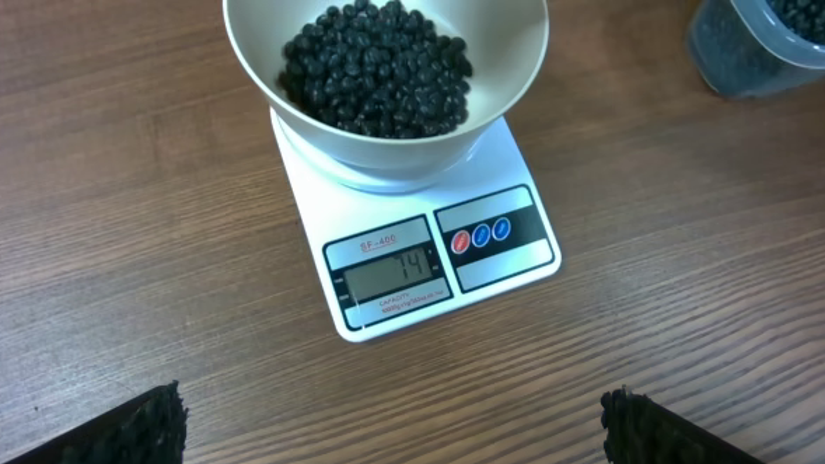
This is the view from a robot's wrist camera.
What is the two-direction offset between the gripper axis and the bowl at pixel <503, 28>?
Right 6.0 cm; up 7.4 cm
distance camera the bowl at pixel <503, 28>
27.8 cm
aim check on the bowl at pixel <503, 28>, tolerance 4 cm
No
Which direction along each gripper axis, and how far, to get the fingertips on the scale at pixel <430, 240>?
Right 1.6 cm; down 4.6 cm; forward 19.0 cm
